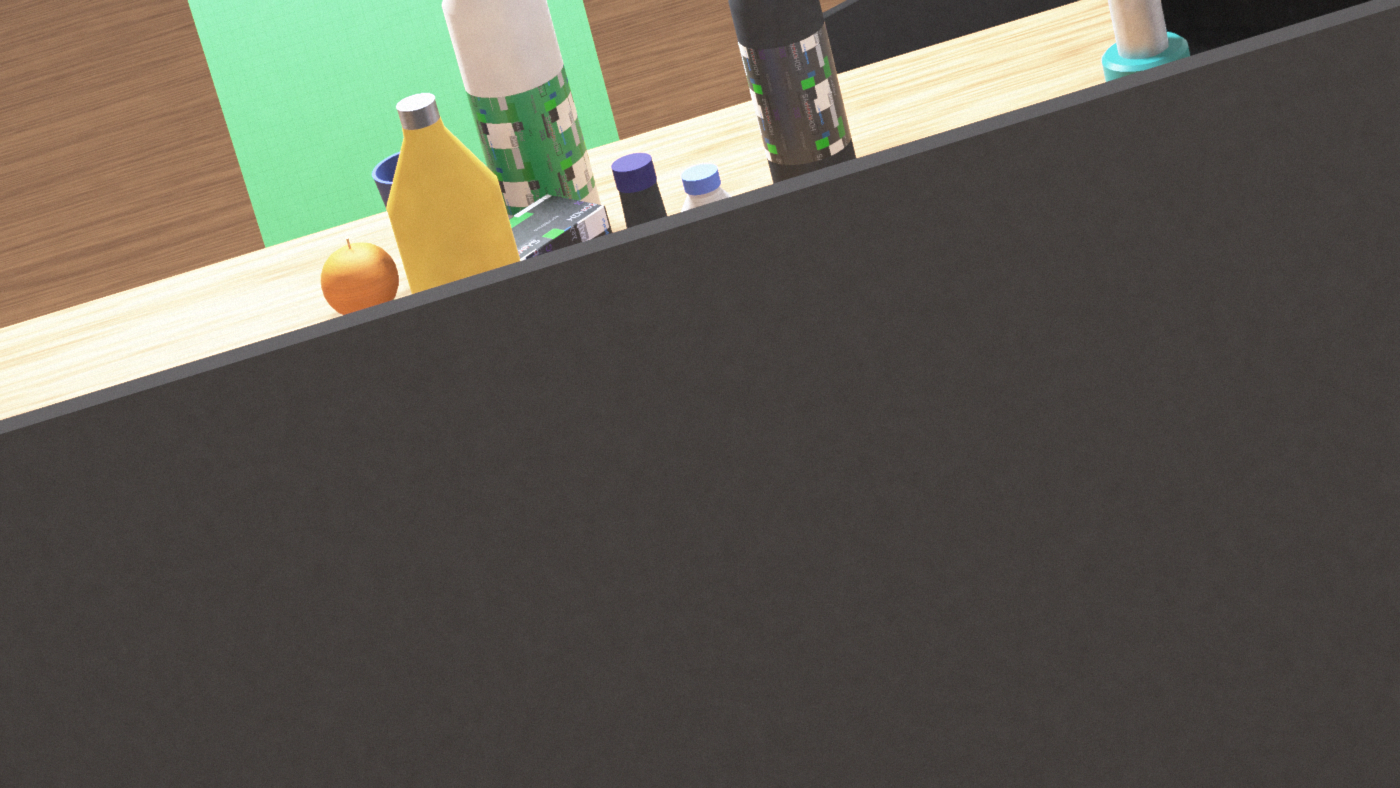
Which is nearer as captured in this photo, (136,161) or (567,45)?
(567,45)

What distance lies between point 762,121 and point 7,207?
319.5 cm

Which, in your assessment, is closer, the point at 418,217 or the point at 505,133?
the point at 418,217

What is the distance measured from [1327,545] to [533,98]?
101.3 cm

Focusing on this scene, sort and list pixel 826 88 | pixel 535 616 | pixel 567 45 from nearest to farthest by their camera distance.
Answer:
1. pixel 535 616
2. pixel 826 88
3. pixel 567 45

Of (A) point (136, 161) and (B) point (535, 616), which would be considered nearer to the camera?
(B) point (535, 616)

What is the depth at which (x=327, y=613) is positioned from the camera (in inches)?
96.00

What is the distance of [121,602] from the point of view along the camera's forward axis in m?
2.41

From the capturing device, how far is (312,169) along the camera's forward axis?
169.92 inches

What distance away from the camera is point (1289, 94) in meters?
2.43

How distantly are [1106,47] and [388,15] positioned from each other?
1.02 meters

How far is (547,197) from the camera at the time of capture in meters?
3.33

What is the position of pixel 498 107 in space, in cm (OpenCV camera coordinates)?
(-17.3, -24.6, 334.5)

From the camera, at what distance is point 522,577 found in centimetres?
245.7

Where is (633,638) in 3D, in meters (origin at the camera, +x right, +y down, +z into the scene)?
(-0.042, 0.156, 2.491)

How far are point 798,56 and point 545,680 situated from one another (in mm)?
963

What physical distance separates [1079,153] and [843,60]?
1.94 meters

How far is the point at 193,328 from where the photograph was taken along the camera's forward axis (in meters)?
3.45

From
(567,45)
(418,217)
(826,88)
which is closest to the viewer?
(418,217)

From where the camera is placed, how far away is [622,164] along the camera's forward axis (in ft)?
9.11

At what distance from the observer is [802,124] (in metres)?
3.34

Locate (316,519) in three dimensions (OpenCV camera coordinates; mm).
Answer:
(-237, 78, 2410)

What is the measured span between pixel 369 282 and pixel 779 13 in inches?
16.54
